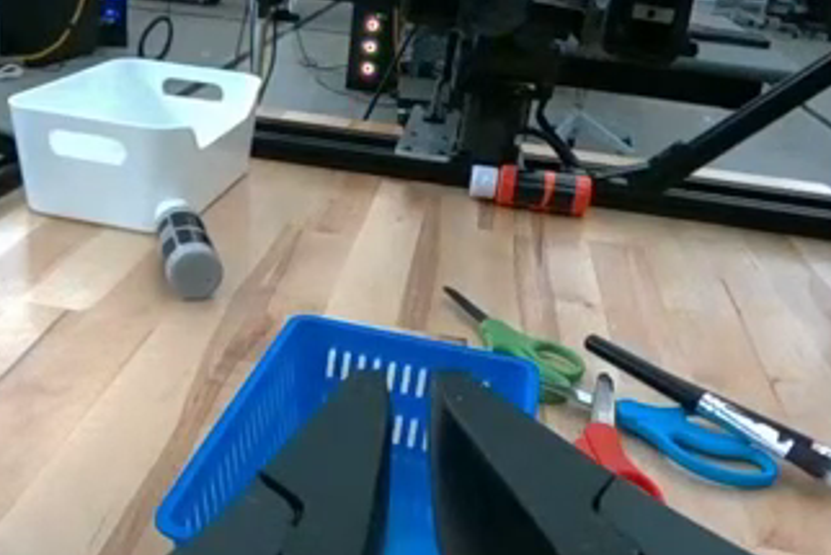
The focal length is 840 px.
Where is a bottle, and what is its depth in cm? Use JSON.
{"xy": [548, 192], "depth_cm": 70.8}
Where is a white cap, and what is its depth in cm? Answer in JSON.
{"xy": [486, 174], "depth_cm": 71.5}
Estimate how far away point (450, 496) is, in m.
0.094
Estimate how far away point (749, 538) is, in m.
0.359
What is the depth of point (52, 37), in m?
4.610
